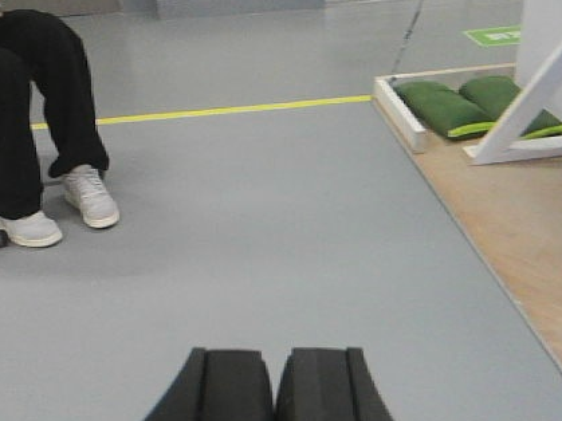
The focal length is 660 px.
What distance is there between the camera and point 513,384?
1.31 meters

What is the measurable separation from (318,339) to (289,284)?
22.9cm

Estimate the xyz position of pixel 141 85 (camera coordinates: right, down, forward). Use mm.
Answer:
(-614, -552, 2920)

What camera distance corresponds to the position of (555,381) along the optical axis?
131.0 centimetres

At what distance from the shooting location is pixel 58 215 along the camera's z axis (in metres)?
1.97

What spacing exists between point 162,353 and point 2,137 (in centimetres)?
70.6

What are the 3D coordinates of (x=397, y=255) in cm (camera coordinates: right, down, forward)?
(30.2, 11.7, 171.1)

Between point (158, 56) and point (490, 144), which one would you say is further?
point (158, 56)

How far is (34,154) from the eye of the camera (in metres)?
1.76

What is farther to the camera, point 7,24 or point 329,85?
point 329,85

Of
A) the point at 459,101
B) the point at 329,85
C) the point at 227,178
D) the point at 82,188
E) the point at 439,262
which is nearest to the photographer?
the point at 439,262

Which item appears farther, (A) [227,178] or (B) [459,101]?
(B) [459,101]

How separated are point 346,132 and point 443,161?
40.8 cm

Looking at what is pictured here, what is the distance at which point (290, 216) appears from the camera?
6.245ft

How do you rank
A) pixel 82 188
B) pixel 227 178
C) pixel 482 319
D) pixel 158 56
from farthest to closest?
pixel 158 56 → pixel 227 178 → pixel 82 188 → pixel 482 319

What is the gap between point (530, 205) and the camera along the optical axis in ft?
6.12

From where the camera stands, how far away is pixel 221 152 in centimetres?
229.3

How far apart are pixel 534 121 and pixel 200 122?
1.19 m

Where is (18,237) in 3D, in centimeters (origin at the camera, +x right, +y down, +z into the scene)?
(-72.5, 7.6, 182.4)

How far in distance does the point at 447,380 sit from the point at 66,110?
1211 millimetres

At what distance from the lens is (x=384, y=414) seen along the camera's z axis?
0.13 metres

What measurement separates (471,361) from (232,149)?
1217 mm

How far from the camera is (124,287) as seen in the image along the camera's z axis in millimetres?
1648
